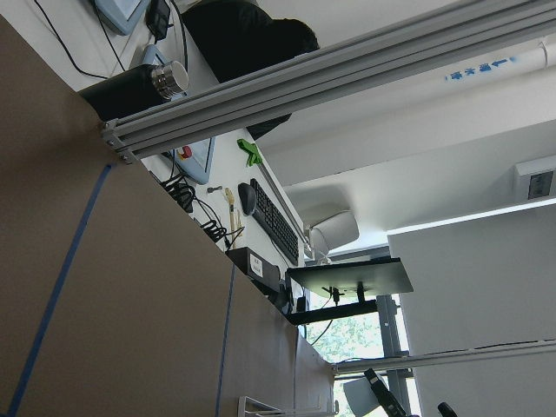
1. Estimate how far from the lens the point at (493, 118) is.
225.2 cm
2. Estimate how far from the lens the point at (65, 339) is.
46.6 cm
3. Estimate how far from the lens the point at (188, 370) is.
67.3 cm
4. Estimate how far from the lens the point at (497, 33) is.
45.9 cm
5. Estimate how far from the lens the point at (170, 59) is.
106.1 cm
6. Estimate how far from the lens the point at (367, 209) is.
275.6 cm
